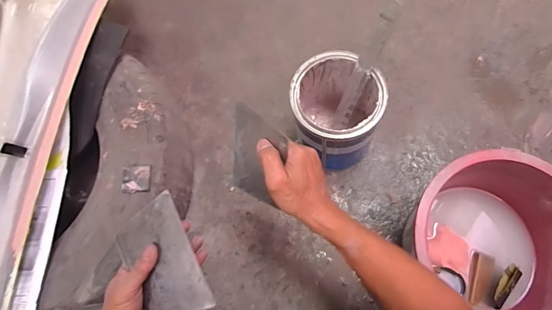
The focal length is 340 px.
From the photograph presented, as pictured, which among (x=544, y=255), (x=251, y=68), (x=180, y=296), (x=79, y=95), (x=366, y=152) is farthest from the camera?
(x=251, y=68)

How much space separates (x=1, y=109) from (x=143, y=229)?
1.169 feet

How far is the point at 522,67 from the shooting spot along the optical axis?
75.6 centimetres

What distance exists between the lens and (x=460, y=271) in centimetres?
57.3

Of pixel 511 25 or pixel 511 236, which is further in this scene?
pixel 511 25

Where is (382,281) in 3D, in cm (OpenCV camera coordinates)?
(12.6, 14.9, 39.4)

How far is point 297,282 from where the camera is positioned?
2.268 feet

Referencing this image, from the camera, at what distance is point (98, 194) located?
61.9 centimetres

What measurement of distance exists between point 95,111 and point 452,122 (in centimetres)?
74.6

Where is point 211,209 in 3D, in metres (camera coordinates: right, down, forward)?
(-0.134, 0.117, 0.753)

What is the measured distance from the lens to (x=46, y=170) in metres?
0.603

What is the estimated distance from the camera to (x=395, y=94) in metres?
0.789

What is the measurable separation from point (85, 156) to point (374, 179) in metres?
0.578

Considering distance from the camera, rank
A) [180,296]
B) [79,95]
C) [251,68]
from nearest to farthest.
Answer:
1. [180,296]
2. [79,95]
3. [251,68]

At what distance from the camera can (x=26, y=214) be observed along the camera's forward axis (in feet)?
1.896

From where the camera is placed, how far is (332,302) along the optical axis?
671 millimetres

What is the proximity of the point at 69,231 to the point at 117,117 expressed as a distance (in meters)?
0.206

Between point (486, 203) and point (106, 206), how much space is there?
682 mm

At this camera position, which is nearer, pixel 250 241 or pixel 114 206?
pixel 114 206

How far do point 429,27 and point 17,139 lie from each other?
2.952 feet

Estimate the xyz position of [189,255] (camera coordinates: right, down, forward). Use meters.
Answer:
(-0.100, 0.118, 0.421)

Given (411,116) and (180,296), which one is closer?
(180,296)

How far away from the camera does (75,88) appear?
2.158 ft
